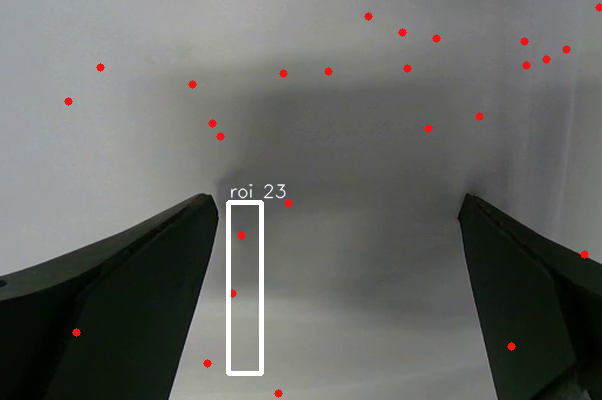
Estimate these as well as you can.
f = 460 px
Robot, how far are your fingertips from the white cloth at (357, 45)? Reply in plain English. Distance is 2.1 inches.
